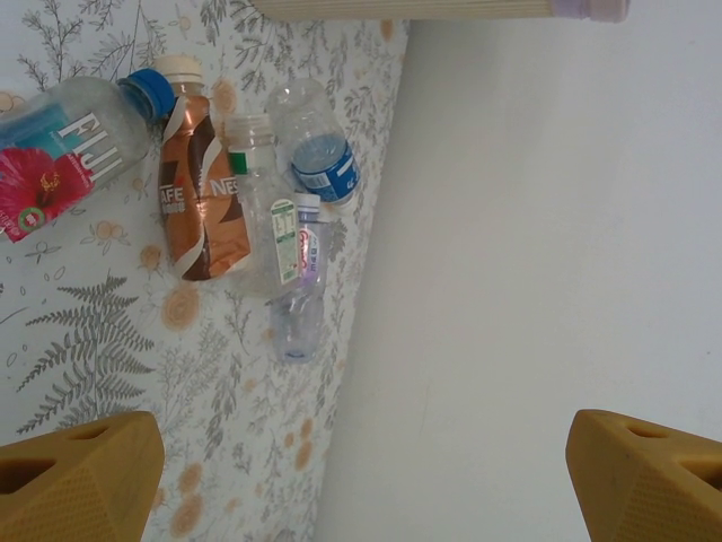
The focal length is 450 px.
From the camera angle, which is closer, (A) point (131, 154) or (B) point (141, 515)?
(B) point (141, 515)

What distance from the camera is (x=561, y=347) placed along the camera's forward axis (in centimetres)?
60.6

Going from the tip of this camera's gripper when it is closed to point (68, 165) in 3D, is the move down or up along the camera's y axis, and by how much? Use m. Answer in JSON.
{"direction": "up", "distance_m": 0.089}

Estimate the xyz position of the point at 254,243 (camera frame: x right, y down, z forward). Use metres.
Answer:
(-0.094, -0.023, 0.389)

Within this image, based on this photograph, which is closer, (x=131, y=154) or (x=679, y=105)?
(x=131, y=154)

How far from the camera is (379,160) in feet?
2.202

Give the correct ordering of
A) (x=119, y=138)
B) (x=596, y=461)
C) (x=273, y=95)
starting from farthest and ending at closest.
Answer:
(x=273, y=95)
(x=119, y=138)
(x=596, y=461)

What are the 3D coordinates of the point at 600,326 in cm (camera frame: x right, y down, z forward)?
(31.8, 7.6, 58.9)

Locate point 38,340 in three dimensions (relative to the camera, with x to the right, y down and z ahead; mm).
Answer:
(-213, 46, 289)

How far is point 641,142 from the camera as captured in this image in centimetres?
58.6

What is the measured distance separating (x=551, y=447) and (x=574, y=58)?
21.57 inches

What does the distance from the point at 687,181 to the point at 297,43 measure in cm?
50.8

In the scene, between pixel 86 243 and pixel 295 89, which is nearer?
pixel 86 243

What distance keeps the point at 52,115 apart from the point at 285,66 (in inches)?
10.78

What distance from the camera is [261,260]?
0.397m

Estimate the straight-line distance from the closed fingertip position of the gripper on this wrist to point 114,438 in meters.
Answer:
0.047

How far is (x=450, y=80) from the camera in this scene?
0.705 metres

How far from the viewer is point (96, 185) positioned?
250 mm

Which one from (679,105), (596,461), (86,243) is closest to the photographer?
(596,461)

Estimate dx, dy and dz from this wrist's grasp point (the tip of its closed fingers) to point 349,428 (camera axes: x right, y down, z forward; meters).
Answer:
(-0.022, 0.226, 0.636)

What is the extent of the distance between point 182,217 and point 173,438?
0.212 m

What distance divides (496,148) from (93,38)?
21.10 inches

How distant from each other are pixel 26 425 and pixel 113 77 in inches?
9.51

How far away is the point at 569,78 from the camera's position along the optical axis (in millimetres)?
631

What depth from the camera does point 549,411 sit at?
1.987 ft

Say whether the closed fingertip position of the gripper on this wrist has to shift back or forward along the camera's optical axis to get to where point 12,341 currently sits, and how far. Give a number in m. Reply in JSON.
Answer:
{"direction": "forward", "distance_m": 0.183}

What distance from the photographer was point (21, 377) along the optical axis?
284 millimetres
